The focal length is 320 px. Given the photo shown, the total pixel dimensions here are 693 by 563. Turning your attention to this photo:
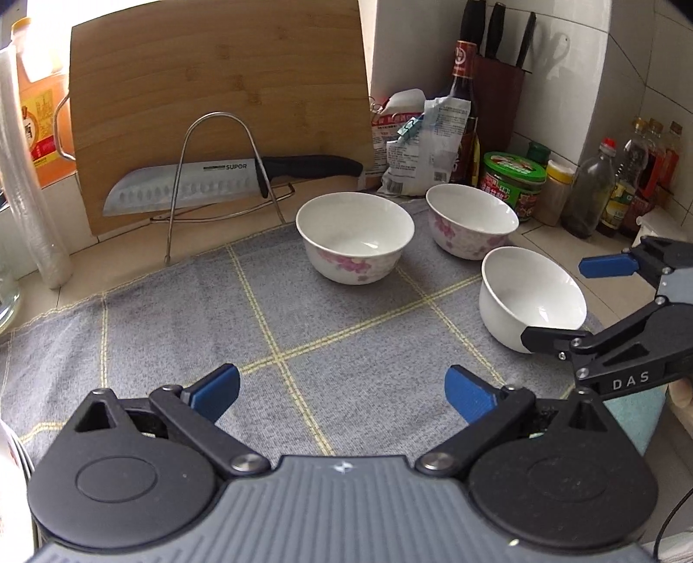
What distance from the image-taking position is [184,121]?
0.272 m

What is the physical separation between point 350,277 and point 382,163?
0.779 feet

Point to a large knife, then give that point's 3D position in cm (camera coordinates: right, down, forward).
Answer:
(195, 186), at (-15.4, -10.8, 30.0)

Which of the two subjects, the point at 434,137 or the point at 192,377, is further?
the point at 434,137

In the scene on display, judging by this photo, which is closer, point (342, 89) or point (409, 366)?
point (409, 366)

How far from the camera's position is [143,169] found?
263mm

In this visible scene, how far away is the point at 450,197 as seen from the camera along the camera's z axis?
373 mm

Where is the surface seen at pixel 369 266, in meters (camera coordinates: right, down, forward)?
(0.022, -0.019, 0.272)

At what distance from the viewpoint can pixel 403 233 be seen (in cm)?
30.1

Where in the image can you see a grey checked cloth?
(173,325)

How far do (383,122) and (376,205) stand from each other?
0.607 feet

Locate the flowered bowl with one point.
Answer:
(355,236)

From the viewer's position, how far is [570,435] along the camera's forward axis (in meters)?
0.056

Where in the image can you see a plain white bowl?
[530, 285]

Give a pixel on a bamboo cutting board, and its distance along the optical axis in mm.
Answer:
(216, 87), 274 mm

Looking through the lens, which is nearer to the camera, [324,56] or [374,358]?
[374,358]

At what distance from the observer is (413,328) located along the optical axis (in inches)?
10.81

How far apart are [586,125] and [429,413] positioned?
1.603 feet

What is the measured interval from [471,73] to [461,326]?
0.365 meters

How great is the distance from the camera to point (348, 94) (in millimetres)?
346

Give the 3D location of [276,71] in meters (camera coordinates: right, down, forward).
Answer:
(-0.074, -0.245, 0.296)

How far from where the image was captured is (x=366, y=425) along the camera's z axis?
0.209m
